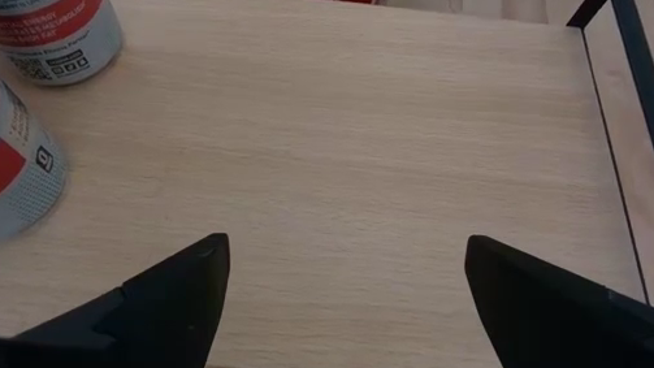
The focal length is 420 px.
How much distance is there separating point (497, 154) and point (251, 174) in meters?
0.119

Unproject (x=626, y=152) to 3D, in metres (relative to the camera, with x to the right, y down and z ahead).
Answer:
(0.149, -0.016, 0.213)

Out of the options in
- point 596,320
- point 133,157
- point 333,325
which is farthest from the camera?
point 133,157

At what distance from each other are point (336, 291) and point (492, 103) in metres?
0.127

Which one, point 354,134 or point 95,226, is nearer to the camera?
point 95,226

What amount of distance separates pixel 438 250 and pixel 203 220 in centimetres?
10.3

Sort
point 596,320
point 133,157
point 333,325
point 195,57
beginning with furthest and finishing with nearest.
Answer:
point 195,57 → point 133,157 → point 333,325 → point 596,320

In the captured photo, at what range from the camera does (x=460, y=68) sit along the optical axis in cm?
22.7

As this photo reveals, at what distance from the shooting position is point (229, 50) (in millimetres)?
220

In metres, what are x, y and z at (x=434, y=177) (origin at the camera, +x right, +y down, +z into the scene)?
(0.050, -0.003, 0.199)

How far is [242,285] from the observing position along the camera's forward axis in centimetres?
17.2

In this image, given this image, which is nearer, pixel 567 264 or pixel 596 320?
pixel 596 320

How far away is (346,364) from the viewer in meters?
0.162

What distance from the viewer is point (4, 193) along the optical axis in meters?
0.144

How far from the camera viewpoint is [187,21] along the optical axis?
8.87 inches

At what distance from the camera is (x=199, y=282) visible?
83mm

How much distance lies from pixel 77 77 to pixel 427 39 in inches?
7.14

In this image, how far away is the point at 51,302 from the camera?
162 millimetres

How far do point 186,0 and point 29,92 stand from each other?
94mm

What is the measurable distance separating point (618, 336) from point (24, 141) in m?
0.176

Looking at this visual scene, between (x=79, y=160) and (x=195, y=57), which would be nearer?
(x=79, y=160)

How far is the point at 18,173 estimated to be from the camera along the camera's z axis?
5.71 inches

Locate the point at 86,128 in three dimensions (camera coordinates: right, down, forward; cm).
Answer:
(-11.4, -2.6, 19.4)
